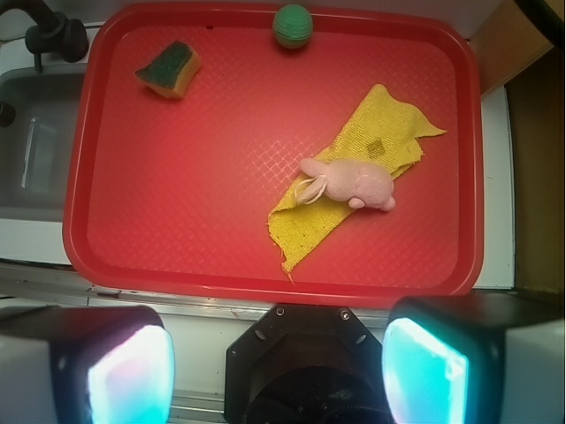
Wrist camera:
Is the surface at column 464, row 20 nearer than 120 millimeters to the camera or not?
No.
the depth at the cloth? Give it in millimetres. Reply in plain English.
Approximately 280 millimeters.
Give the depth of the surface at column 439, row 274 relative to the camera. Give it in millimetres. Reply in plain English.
Maybe 285 millimeters.
